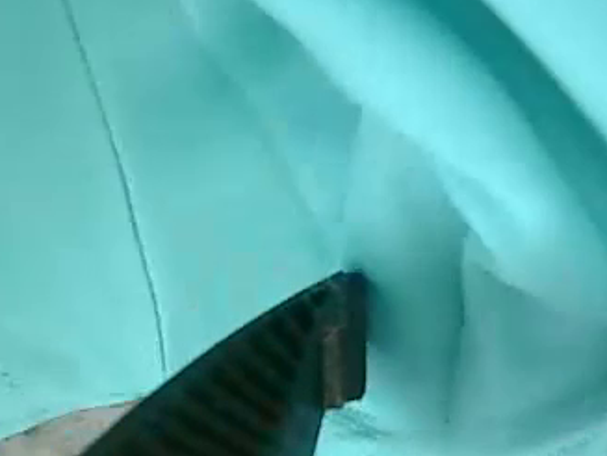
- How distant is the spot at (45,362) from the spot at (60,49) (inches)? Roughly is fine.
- 2 inches
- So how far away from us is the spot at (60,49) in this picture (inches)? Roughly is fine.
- 5 inches
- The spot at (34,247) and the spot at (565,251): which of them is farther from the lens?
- the spot at (34,247)
